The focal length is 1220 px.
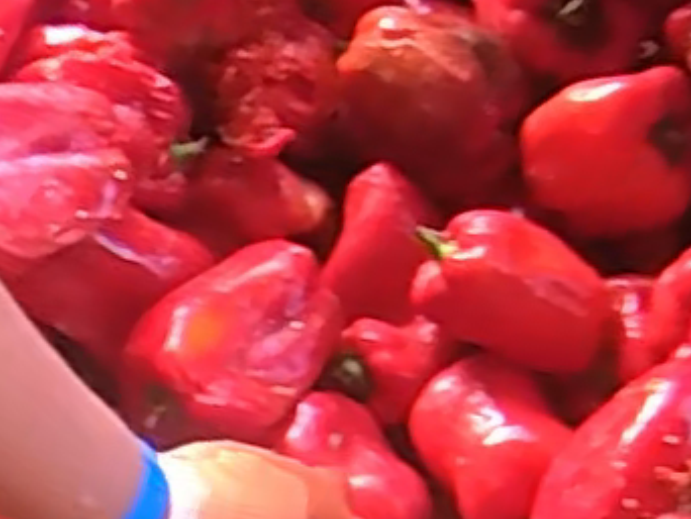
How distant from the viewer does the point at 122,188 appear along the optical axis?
65.0 cm

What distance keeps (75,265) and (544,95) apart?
28.6 cm

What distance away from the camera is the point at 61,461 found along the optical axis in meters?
0.41

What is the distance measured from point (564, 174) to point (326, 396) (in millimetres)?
185

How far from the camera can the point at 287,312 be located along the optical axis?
2.208ft

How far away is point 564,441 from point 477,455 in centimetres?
4.7

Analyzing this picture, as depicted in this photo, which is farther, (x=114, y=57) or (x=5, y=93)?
(x=114, y=57)

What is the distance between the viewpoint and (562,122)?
0.68 m

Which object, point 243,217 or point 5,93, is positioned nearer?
point 5,93

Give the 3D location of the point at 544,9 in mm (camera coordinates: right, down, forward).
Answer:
(115, -145, 718)

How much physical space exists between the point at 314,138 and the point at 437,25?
10.2cm

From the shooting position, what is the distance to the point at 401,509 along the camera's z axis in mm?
631

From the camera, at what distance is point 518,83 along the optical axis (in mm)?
718

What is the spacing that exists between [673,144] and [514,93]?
0.323ft

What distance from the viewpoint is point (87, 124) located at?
2.161ft

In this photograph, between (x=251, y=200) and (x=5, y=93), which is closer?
(x=5, y=93)

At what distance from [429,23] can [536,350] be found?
206 millimetres

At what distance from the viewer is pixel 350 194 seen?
74.0 cm

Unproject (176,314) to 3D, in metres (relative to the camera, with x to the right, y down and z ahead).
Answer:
(-0.089, 0.029, 0.648)

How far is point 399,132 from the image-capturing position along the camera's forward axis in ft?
2.40

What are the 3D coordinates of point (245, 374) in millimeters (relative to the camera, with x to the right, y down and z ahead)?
(-53, 61, 647)
